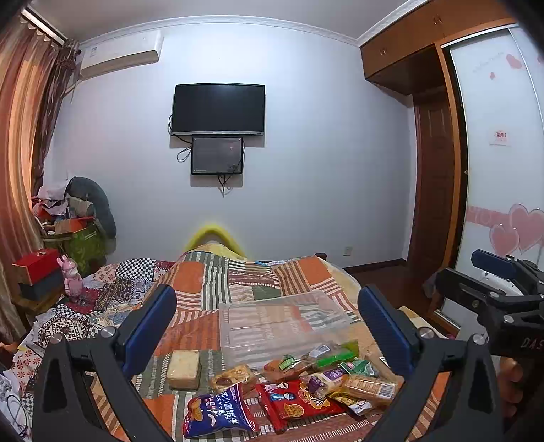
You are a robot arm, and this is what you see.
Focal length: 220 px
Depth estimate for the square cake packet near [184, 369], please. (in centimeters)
29.0

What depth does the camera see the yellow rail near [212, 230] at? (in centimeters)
168.2

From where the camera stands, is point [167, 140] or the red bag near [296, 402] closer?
red bag near [296, 402]

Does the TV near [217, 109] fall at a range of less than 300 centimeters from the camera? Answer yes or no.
Yes.

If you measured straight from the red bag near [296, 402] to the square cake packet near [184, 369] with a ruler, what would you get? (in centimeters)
19.8

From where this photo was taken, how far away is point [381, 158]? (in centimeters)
194.1

